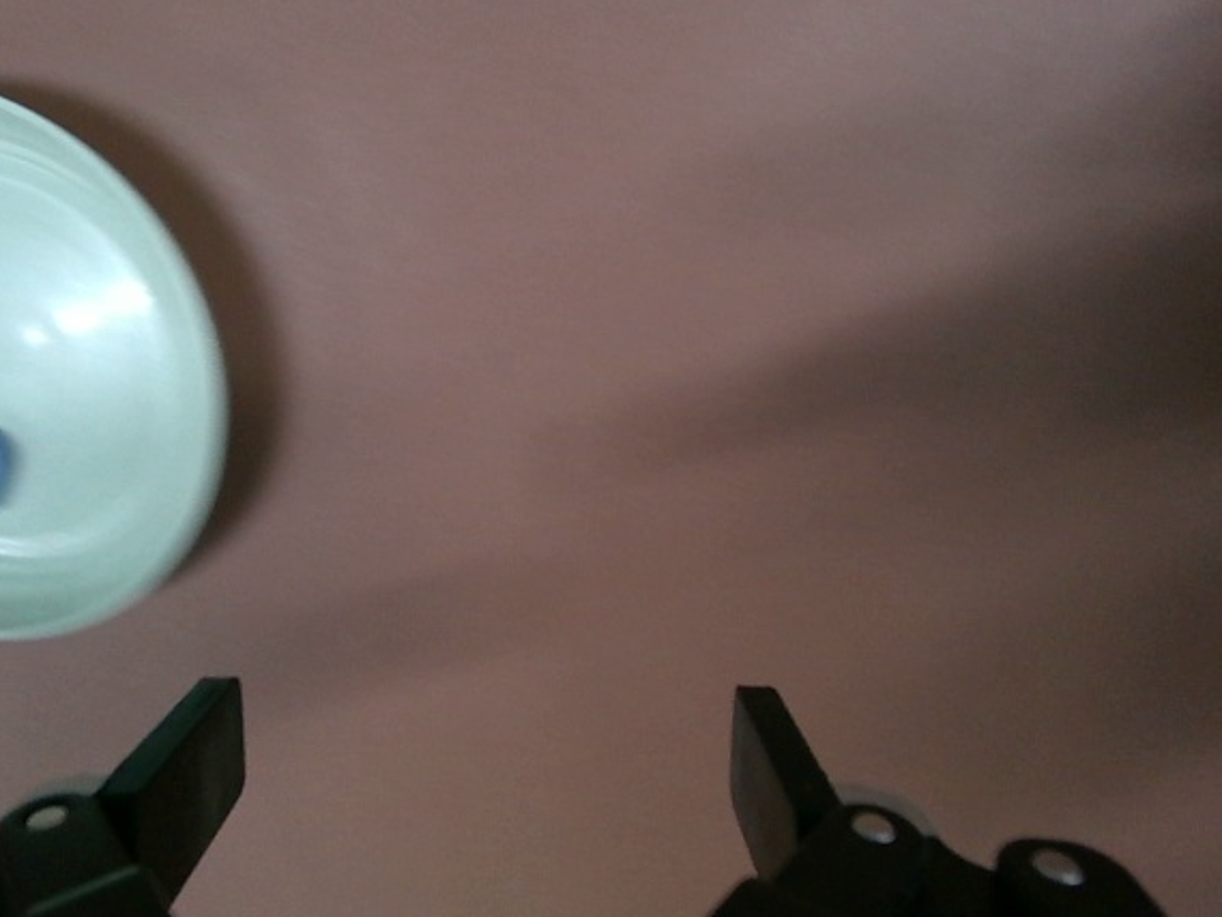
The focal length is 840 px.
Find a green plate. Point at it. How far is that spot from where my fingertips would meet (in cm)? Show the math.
Where the fingertips would meet: pixel (489, 725), depth ≈ 16.4 cm
Green plate: pixel (26, 303), depth ≈ 29.9 cm
Ahead = object depth − fingertip depth = 29.9 − 16.4 = 13.5 cm
Right of the fingertips ≈ -17.6 cm
Down from the fingertips ≈ -10.1 cm
Distance = √(ahead² + right² + down²) = √(13.5² + (-17.6)² + (-10.1)²) = 24.4 cm
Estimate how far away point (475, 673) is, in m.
0.331
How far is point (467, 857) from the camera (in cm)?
35.4
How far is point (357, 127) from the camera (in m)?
0.283
